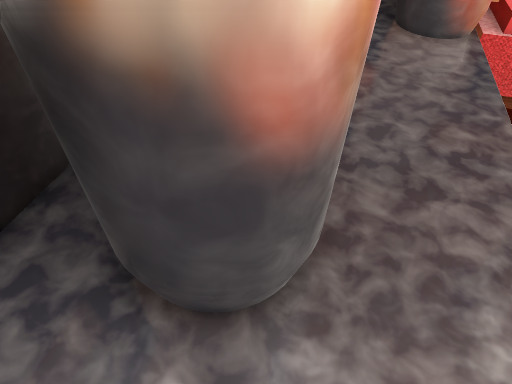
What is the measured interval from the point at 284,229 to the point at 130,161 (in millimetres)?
134

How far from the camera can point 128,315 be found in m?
0.382

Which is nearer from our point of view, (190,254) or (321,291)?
(190,254)

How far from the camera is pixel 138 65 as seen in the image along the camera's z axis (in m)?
0.161

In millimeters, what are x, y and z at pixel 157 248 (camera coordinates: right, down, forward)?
(-80, 46, 276)

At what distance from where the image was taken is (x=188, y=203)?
230 mm

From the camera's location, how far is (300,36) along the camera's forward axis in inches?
6.57

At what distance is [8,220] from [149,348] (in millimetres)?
279

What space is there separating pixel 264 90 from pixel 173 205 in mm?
102

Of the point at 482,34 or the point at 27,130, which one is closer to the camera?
the point at 27,130

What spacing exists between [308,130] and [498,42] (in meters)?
2.146

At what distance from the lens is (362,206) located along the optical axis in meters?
0.501

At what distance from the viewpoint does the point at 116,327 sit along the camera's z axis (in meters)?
0.372

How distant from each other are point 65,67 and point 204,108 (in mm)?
72

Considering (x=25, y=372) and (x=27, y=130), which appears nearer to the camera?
(x=25, y=372)

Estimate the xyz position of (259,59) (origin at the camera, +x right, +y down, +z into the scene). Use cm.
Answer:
(0.2, -6.4, 16.6)

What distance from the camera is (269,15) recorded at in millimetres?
153

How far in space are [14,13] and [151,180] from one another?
4.22 inches

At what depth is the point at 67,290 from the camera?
1.316 feet

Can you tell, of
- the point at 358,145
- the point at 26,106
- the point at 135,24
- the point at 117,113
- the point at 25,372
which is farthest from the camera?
the point at 358,145

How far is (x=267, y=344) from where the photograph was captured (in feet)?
1.190

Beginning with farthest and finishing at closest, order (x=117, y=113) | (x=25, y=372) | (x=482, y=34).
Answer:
1. (x=482, y=34)
2. (x=25, y=372)
3. (x=117, y=113)

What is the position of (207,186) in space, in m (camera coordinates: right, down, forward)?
(-0.031, -0.004, 0.219)
